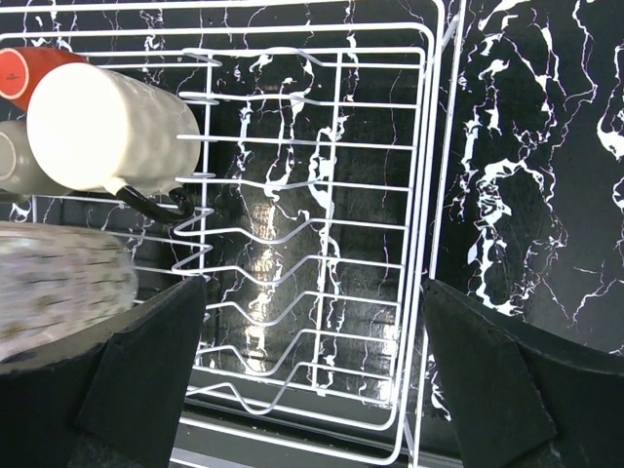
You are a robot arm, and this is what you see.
On which side, left or right, of the fingers is the cream mug at (104, 129)?
Answer:
left
Is the gripper to the left of the small grey-brown cup at (24, 179) in the image? True or false?
Answer:
false
I need the approach-axis distance from the fingertips to the cream mug at (104, 129). Answer in cm.
Answer:
12.9
How far would my fingertips travel in a straight line to get to the orange cup at (24, 65) in cm?
Answer:
30.1
